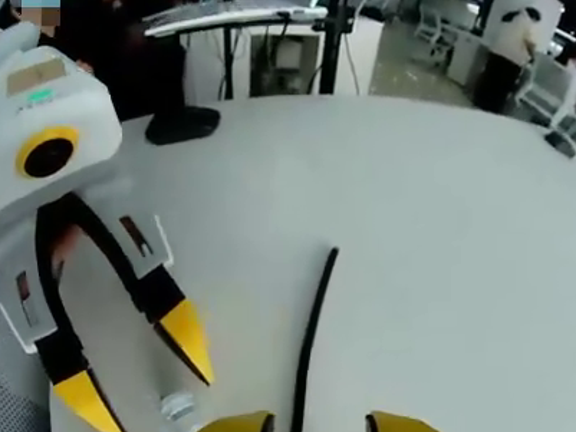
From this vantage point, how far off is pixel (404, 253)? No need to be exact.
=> 0.25 m
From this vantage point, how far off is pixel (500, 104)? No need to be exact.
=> 2.44 m
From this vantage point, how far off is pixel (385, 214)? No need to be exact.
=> 0.29 m
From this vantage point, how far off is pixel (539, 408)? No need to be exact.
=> 0.14 m
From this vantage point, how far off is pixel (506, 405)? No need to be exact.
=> 0.15 m
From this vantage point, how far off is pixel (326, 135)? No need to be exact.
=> 0.39 m
